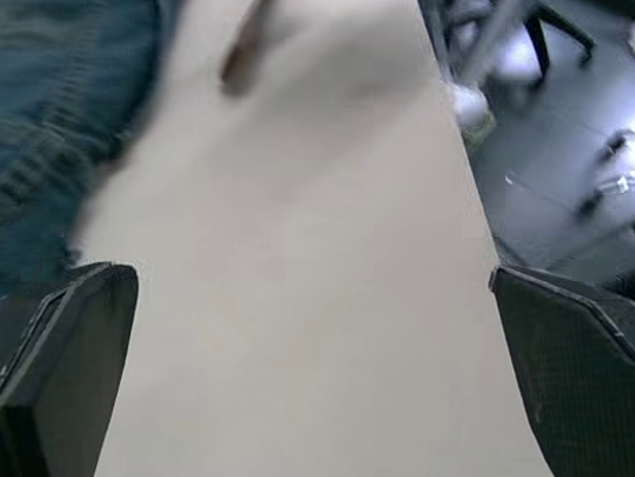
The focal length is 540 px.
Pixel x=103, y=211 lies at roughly twenty-seven centimetres from the camera.
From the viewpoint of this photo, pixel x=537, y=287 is nine centimetres away.
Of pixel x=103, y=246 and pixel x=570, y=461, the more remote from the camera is pixel x=103, y=246.
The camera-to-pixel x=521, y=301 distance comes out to ten centimetres.
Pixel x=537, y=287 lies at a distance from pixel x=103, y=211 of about twenty-three centimetres.
